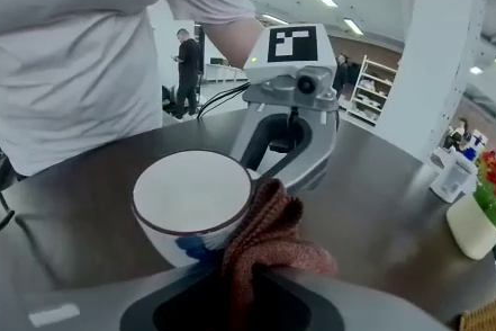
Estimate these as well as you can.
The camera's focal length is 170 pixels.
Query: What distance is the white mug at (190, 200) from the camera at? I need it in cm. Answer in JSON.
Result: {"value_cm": 8.4}
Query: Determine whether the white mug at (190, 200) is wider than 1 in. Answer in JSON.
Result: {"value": true}
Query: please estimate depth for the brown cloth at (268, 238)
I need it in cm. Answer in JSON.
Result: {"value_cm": 7.8}
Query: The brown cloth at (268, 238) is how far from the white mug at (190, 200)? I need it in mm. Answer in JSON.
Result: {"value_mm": 43}
